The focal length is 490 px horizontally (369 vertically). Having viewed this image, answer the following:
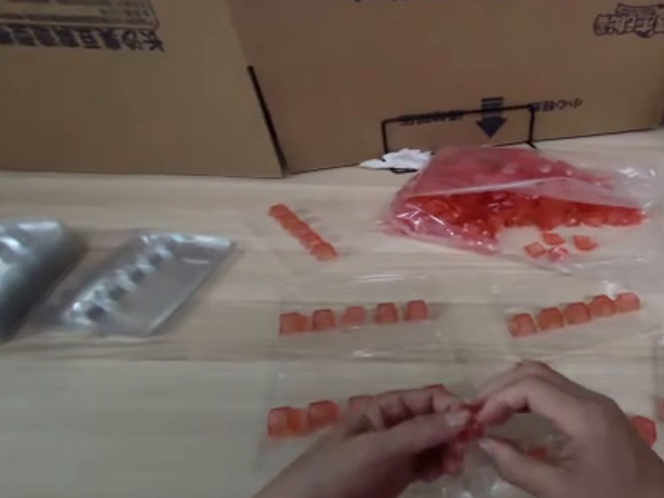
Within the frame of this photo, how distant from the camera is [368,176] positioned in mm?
708

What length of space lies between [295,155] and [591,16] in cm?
48.3

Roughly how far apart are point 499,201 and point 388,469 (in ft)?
1.277

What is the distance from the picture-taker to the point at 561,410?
25.9 centimetres

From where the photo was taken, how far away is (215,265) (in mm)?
593

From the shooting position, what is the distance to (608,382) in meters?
0.394

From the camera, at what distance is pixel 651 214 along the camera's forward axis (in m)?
0.533

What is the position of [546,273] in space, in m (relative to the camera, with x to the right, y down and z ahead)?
(0.220, 0.038, 0.486)

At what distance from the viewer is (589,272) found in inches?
18.65

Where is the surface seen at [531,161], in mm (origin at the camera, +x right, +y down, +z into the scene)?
(253, -147, 588)

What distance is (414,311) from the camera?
1.575ft

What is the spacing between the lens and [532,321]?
1.447ft

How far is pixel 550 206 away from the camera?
56.3 centimetres

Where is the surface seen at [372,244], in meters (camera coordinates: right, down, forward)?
(0.048, -0.008, 0.580)
